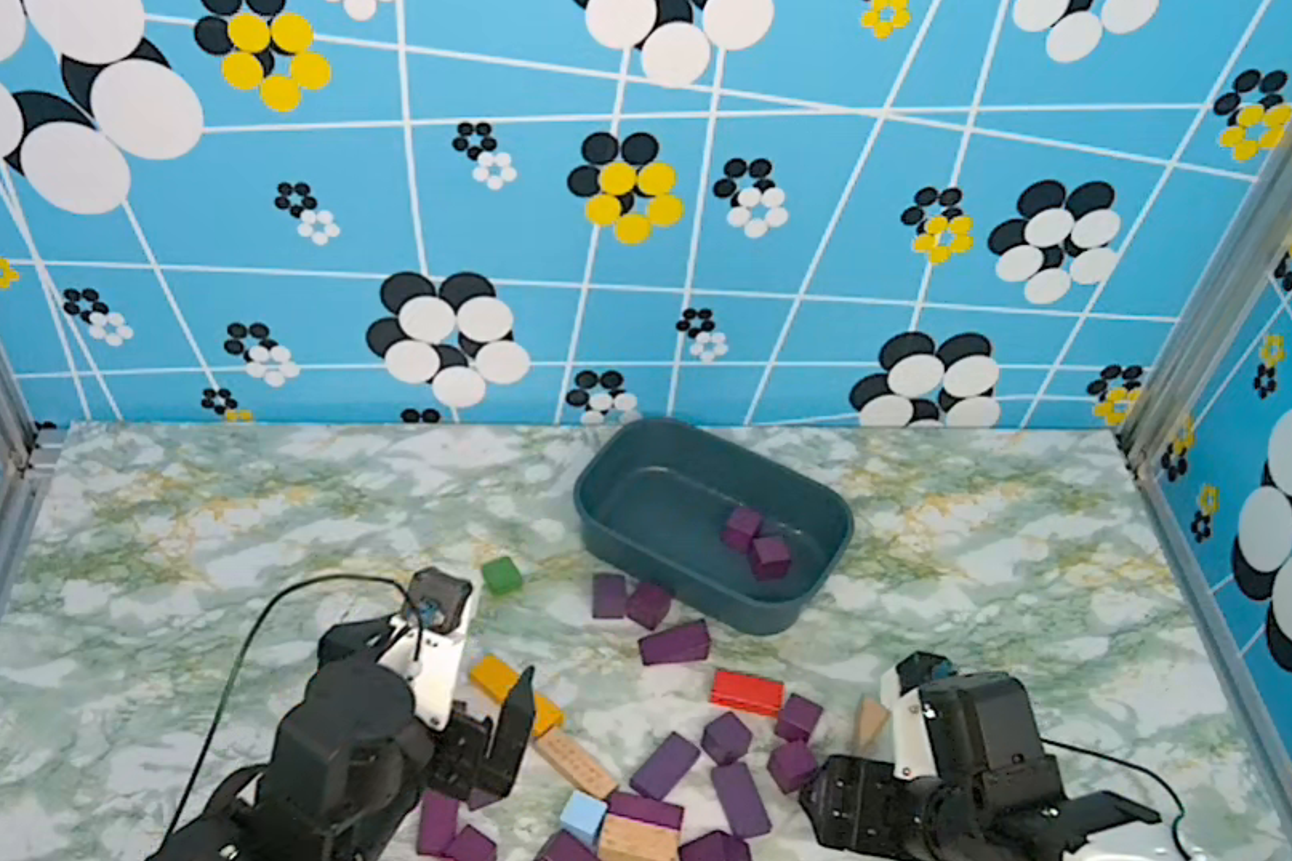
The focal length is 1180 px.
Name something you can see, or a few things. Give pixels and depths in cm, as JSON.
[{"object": "purple wedge near bin", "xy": [689, 640], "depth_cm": 107.1}, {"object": "engraved natural wood brick", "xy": [577, 764], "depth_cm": 97.6}, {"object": "natural wood square brick", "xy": [626, 845], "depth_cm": 91.8}, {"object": "red flat brick", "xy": [759, 695], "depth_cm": 101.4}]
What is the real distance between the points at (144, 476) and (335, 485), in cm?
19.5
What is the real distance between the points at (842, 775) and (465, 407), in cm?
59.1
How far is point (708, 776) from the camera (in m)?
0.982
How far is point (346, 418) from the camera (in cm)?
126.5
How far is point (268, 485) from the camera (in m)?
1.195
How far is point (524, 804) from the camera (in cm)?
97.0
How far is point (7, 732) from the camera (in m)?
1.016
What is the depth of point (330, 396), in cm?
124.4
